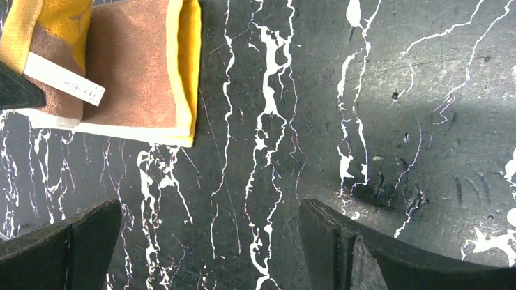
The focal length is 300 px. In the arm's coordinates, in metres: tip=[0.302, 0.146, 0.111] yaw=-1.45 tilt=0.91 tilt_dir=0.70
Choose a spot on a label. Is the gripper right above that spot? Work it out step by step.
Label: pixel (63, 77)
Where the gripper would land: (285, 175)
Error right in the image ≈ -0.135 m
Error up in the image ≈ 0.071 m
Image right, in the arm's axes = (cos(yaw), sin(yaw)) = (cos(-1.45), sin(-1.45)) = (0.121, -0.993)
Image up, in the arm's axes = (-sin(yaw), cos(yaw)) = (0.993, 0.121)
Move = error right × image right + error up × image up = -0.135 × (0.121, -0.993) + 0.071 × (0.993, 0.121) = (0.054, 0.143) m
New position = tip + move = (0.302, 0.146) + (0.054, 0.143) = (0.356, 0.289) m
Length of the move = √(0.054² + 0.143²) = 0.153 m
Lined up (within 0.02 m)? 0.153 ≥ 0.02, so no
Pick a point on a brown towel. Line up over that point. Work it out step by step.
Brown towel: pixel (132, 69)
Where the gripper would land: (285, 175)
Error right in the image ≈ -0.152 m
Error up in the image ≈ 0.089 m
Image right, in the arm's axes = (cos(yaw), sin(yaw)) = (cos(-1.45), sin(-1.45)) = (0.121, -0.993)
Image up, in the arm's axes = (-sin(yaw), cos(yaw)) = (0.993, 0.121)
Move = error right × image right + error up × image up = -0.152 × (0.121, -0.993) + 0.089 × (0.993, 0.121) = (0.070, 0.162) m
New position = tip + move = (0.302, 0.146) + (0.070, 0.162) = (0.372, 0.308) m
Length of the move = √(0.070² + 0.162²) = 0.176 m
Lined up before the move (within 0.02 m)? 0.176 ≥ 0.02, so no
